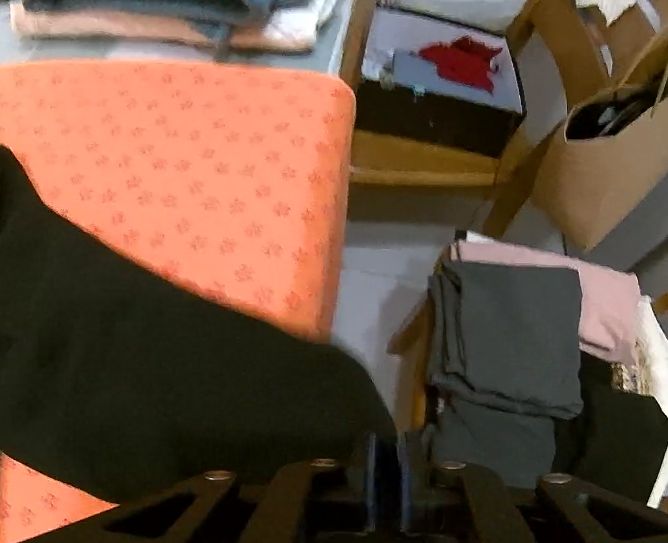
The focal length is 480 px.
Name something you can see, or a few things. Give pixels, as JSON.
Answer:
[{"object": "stool", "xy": [414, 368]}]

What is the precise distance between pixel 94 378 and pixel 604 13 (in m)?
0.880

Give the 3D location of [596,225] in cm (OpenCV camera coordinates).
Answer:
(39.4, -7.9, 65.3)

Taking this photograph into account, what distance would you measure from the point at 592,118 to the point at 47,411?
2.132 ft

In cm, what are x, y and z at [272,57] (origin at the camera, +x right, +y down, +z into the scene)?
(-5.4, -17.8, 37.3)

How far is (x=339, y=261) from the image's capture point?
1.180 ft

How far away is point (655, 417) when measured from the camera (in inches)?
20.19

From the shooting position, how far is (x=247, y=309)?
270 mm

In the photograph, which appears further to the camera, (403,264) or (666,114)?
(403,264)

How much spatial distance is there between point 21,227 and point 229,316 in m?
0.161

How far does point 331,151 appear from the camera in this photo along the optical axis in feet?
1.102

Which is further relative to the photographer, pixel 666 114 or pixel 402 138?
pixel 402 138

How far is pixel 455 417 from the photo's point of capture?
518mm

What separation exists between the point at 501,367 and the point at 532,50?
2.375ft

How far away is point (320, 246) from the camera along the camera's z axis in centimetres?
30.4

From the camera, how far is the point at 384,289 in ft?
3.865

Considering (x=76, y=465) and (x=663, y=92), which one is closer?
(x=76, y=465)

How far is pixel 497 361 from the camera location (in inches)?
20.37
